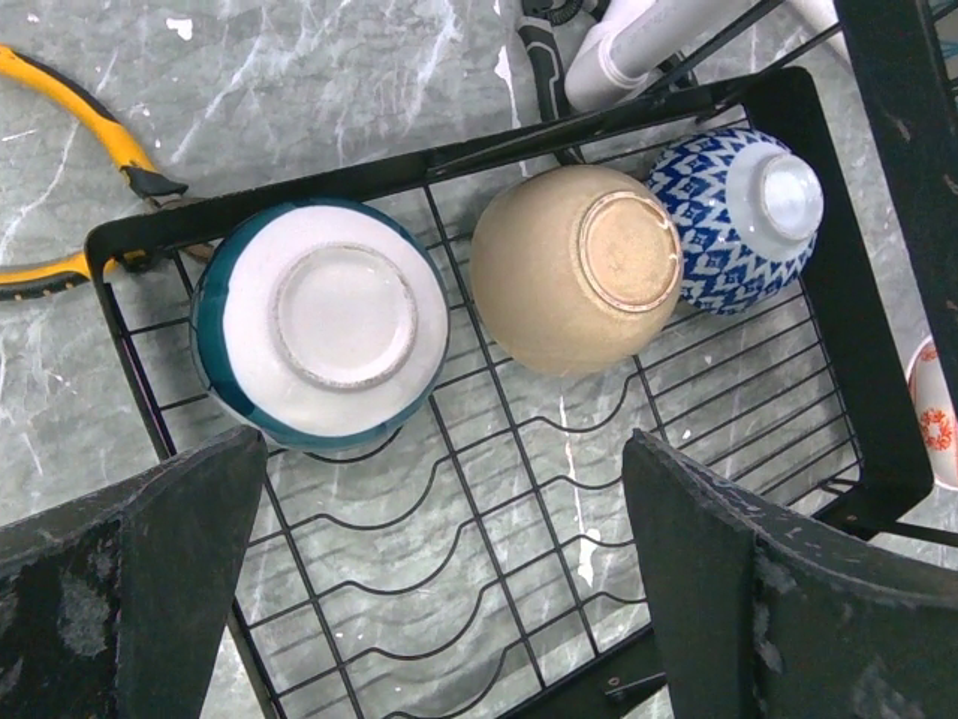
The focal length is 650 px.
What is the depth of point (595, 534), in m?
0.39
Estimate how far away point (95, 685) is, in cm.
8.3
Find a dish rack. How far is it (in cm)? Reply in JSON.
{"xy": [439, 599], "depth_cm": 34.8}
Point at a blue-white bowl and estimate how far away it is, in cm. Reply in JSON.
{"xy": [735, 187], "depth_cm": 35.5}
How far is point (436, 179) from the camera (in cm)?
33.0
